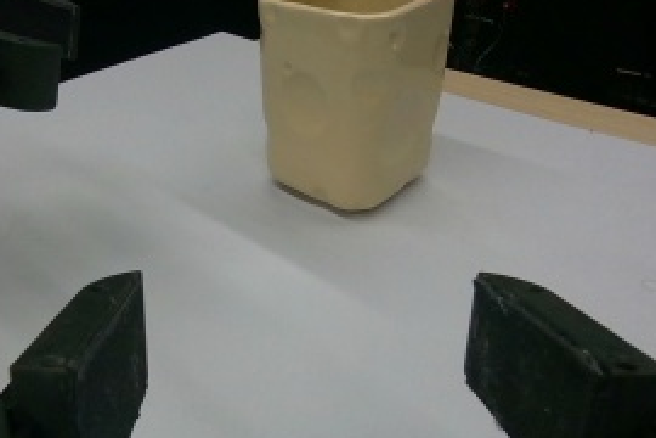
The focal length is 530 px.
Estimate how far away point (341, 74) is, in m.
0.247
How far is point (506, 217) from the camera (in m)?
0.293
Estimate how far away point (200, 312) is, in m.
0.249
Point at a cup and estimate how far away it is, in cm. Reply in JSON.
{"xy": [353, 93], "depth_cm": 25.0}
